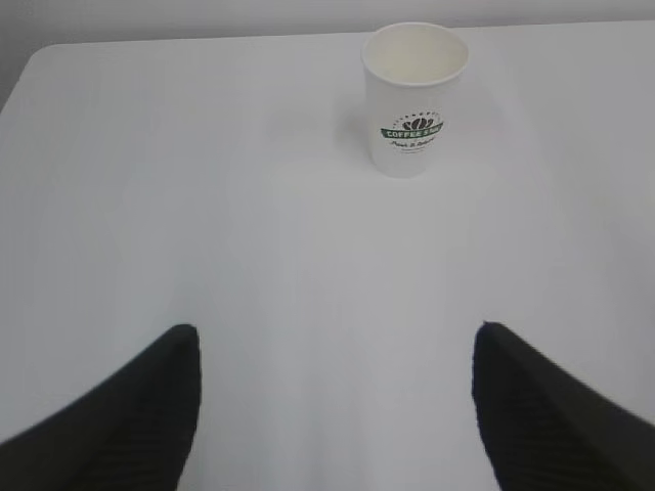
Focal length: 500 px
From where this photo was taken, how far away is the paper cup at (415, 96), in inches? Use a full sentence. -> Relative to the camera, the paper cup at (415, 96) sits at a depth of 14.3 in.
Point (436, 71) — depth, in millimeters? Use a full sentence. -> Looking through the camera, point (436, 71) is about 405 mm away.
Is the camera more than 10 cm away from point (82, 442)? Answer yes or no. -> No.
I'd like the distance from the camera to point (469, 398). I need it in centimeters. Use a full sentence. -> The depth of point (469, 398) is 32.5 cm.
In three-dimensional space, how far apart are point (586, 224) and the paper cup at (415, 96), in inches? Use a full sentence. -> The paper cup at (415, 96) lies at a distance from point (586, 224) of about 7.1 in.
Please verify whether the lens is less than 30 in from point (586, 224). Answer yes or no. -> Yes.
